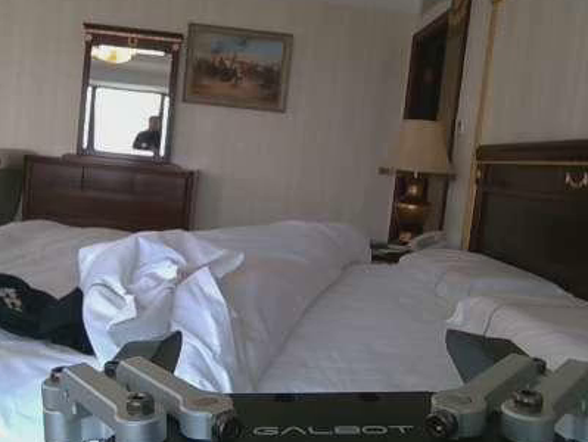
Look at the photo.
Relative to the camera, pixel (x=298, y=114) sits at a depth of 4.4 meters.
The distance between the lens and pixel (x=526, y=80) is 2.5 meters.
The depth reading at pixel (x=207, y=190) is 4.4 meters.
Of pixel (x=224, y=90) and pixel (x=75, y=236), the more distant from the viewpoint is pixel (x=224, y=90).
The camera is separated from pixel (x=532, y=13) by 2.5 meters.
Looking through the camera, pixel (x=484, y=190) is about 2.8 meters away.
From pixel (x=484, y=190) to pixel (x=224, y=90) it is 2.3 meters.
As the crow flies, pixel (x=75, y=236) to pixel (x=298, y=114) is 2.5 meters.
